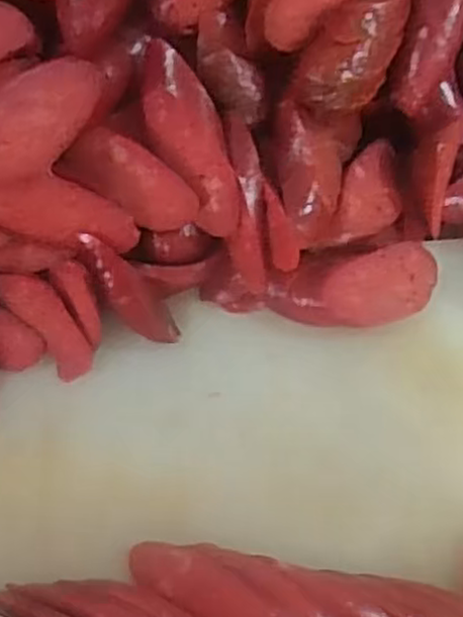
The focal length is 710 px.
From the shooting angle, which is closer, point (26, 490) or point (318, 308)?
point (26, 490)

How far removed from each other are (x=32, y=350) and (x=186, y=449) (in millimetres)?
102

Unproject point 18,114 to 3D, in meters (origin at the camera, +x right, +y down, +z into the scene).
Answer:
(-0.098, -0.088, 0.334)

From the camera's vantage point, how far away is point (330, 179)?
0.395 meters

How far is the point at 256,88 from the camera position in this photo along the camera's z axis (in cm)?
38.9

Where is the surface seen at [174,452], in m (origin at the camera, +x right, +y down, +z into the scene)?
(-0.031, 0.079, 0.382)

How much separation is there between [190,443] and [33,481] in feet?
0.289

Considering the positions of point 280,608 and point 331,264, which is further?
point 331,264

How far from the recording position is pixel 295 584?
13.03 inches

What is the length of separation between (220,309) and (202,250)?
0.042m

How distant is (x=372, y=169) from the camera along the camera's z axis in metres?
0.425

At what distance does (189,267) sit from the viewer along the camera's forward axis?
0.389 meters

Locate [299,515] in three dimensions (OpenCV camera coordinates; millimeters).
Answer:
(37, 112, 376)

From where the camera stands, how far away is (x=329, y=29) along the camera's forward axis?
14.91 inches

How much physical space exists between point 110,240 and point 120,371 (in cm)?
7.4

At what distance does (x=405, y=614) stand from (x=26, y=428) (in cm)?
21.5

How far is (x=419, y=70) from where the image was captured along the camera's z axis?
0.407 m

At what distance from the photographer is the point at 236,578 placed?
0.330 m

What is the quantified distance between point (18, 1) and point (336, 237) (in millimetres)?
195

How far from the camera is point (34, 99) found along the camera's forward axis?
0.340 m

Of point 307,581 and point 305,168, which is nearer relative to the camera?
point 307,581

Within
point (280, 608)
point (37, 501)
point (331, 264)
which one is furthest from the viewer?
point (331, 264)

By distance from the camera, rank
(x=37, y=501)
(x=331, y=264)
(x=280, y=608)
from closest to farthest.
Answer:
1. (x=280, y=608)
2. (x=37, y=501)
3. (x=331, y=264)
